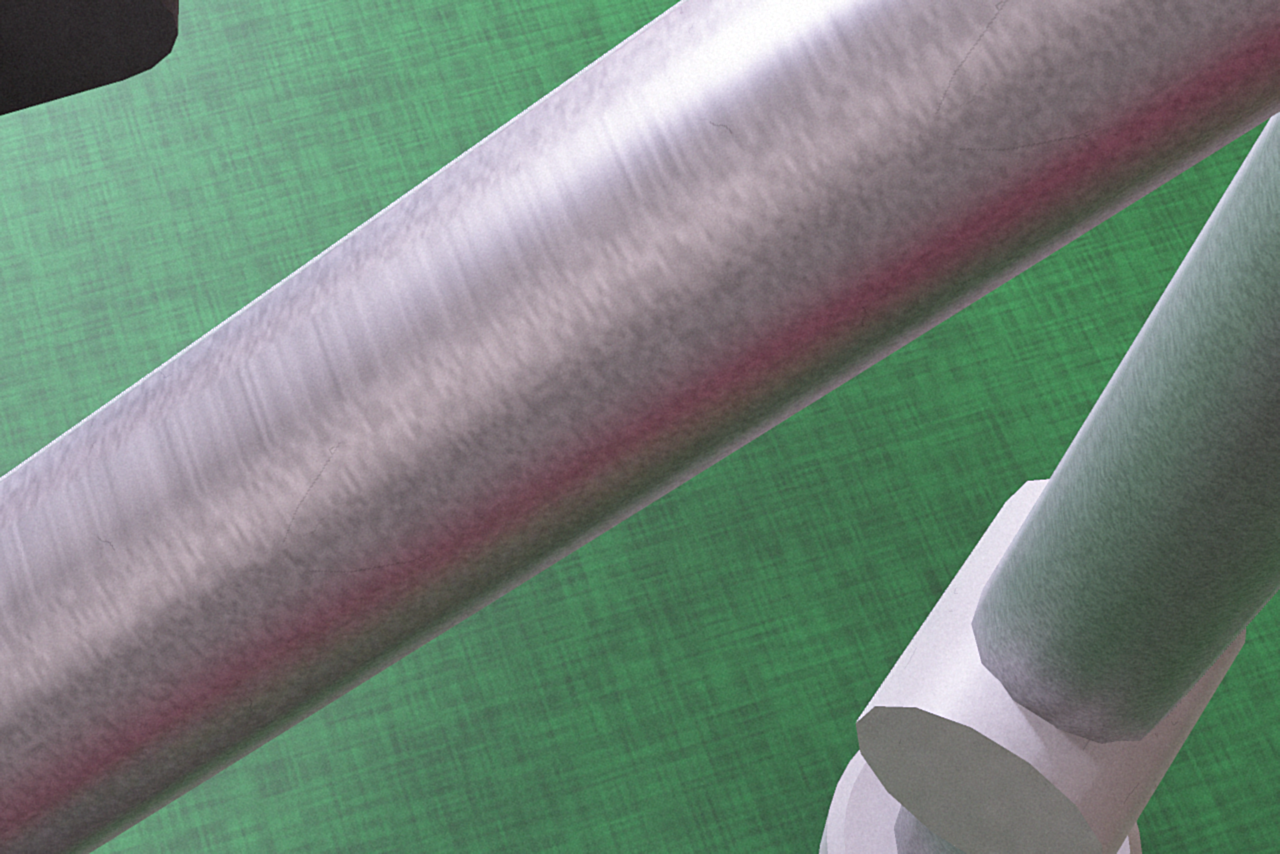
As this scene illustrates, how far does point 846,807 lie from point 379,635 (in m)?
0.37

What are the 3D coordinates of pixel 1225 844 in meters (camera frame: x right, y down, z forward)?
(0.159, 0.113, 0.699)

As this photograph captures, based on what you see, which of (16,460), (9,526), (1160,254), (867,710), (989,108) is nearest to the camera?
(989,108)

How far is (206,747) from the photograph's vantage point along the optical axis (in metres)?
0.32

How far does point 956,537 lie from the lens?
2.439ft

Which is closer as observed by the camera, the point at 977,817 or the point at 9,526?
the point at 9,526

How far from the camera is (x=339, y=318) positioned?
0.979ft

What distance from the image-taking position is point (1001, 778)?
0.55 metres

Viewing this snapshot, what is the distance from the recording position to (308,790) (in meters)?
0.70

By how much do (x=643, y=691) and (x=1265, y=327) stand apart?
34.5cm

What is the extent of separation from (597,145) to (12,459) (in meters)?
0.49

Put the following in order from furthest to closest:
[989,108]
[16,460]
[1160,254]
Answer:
[1160,254], [16,460], [989,108]

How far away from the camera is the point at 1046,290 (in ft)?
2.58

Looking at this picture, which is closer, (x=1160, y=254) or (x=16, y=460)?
(x=16, y=460)

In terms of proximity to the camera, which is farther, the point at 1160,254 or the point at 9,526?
the point at 1160,254

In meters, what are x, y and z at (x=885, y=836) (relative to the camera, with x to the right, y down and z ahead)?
(0.063, 0.105, 0.660)

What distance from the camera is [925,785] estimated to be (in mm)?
571

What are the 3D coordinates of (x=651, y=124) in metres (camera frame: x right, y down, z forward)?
(0.001, -0.033, 0.283)

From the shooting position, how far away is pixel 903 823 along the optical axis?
64.6 cm

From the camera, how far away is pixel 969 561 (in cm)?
58.1

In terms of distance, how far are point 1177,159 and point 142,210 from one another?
1.816 feet

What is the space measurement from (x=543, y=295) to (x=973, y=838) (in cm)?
32.2

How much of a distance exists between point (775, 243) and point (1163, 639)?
0.23 m
